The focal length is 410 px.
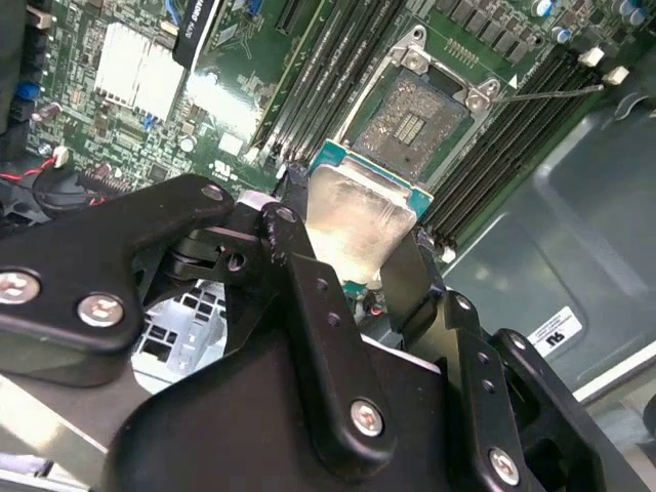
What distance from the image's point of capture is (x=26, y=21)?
21.9cm

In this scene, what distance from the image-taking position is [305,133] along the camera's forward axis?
262 millimetres

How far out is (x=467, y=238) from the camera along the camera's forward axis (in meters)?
0.306

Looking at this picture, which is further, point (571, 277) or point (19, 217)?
point (19, 217)

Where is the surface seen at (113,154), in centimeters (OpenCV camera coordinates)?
(-14.4, -6.1, 27.4)

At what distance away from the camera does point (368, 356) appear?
74 mm

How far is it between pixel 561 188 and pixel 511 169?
34 millimetres

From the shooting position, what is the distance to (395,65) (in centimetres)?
23.6

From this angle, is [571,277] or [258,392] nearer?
[258,392]

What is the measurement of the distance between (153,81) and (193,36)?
85mm

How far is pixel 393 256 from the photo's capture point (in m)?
0.153

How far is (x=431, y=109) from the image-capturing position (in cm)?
25.0

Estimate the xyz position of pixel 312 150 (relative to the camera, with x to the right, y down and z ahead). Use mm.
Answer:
(-9, -62, 268)

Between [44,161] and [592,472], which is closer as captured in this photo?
[592,472]

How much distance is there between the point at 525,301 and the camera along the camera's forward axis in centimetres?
23.6

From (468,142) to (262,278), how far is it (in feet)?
0.686

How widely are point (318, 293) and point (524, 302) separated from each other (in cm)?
19.5

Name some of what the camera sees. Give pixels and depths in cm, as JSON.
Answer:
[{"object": "cpu", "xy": [361, 205], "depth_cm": 14.3}]
